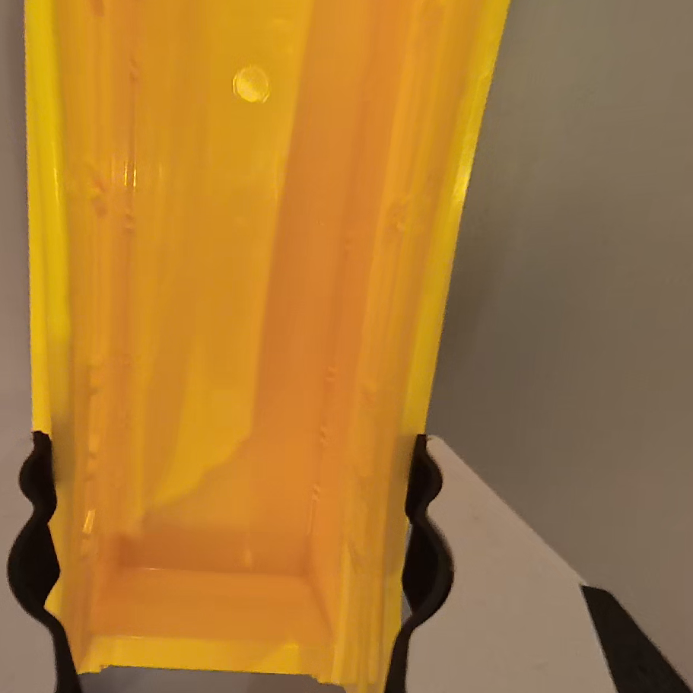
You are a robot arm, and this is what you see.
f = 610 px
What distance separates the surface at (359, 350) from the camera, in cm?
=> 19.9 cm
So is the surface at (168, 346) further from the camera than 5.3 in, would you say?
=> yes
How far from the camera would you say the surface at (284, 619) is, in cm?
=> 20.0 cm
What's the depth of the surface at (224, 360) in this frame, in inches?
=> 9.3 in
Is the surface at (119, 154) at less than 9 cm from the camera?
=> no
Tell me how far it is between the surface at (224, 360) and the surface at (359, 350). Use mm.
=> 63 mm
